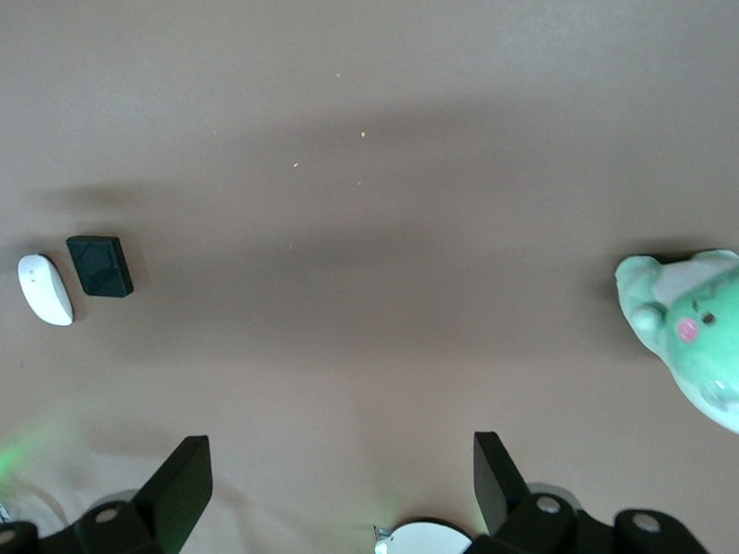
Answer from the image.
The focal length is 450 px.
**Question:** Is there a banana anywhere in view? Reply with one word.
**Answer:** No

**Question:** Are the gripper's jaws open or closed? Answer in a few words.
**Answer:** The jaws are open

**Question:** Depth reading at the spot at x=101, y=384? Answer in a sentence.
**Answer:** The estimated depth of the spot at x=101, y=384 from the camera is 0.719 m.

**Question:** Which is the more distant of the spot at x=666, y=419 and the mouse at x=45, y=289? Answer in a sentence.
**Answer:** Of the two, the spot at x=666, y=419 and the mouse at x=45, y=289, the farther is the mouse at x=45, y=289.

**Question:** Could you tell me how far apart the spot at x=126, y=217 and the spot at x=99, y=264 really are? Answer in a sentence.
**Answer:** The vector from the spot at x=126, y=217 to the spot at x=99, y=264 has a length of 0.078 m.

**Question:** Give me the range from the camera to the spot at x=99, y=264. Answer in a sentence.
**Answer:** In camera coordinates, the spot at x=99, y=264 has a depth of 0.583 m.

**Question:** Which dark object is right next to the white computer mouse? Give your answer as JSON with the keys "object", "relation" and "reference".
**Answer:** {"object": "small black box-like item", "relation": "next to", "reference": "white computer mouse"}

